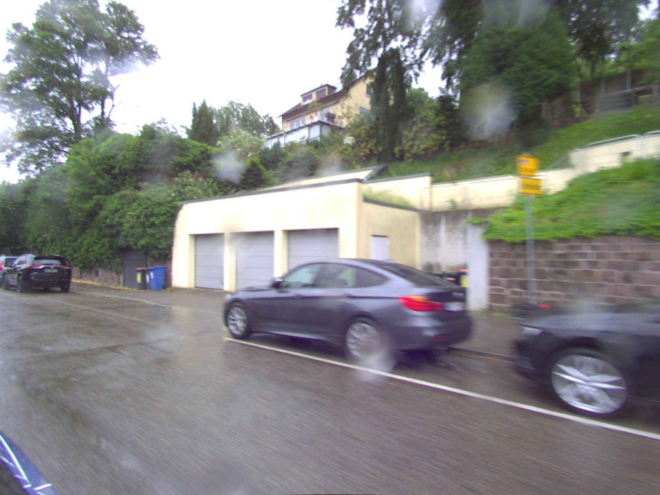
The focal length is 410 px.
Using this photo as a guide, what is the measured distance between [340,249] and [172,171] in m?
11.6

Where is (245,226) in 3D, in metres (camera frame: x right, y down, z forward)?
(-3.20, -0.78, 15.65)

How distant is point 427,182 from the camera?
16.3 meters

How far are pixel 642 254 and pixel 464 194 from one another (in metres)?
7.98

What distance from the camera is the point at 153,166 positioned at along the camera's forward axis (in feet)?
66.7

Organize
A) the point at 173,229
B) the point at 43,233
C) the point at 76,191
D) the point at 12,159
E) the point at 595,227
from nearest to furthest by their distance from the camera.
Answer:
the point at 595,227 < the point at 173,229 < the point at 76,191 < the point at 43,233 < the point at 12,159

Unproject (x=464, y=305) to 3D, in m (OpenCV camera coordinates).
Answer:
(1.96, 0.81, 5.95)

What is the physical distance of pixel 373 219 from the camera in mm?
13102

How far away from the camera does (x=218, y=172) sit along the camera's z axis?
20.1 meters

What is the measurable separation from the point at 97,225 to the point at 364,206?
16.6 metres

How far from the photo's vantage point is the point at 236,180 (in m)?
20.4

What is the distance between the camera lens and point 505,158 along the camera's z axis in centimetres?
1628

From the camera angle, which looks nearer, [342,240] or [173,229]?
[342,240]

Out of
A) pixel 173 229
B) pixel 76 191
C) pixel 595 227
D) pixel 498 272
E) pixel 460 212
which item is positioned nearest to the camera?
pixel 595 227

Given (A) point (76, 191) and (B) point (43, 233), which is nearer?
(A) point (76, 191)

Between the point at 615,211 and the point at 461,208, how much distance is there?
290 inches

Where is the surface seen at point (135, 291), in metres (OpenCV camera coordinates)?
(-9.03, 1.96, 19.28)

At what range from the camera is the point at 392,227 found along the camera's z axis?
46.0ft

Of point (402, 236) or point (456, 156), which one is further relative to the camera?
point (456, 156)

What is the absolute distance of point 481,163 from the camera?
16.4 meters

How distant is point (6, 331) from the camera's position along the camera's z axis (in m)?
8.07

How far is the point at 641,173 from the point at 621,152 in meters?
2.82

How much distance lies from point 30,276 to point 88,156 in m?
7.80
